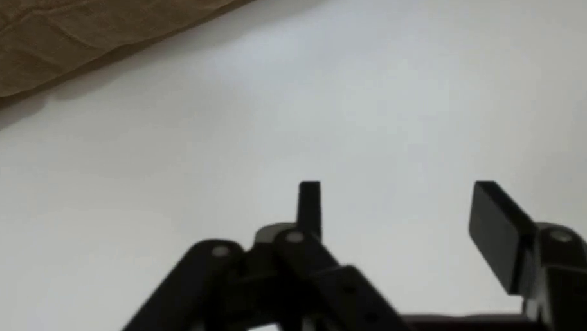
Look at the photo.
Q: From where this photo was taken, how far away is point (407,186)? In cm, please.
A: 52.4
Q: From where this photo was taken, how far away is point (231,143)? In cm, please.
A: 63.6
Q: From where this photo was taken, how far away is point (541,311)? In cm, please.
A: 9.7
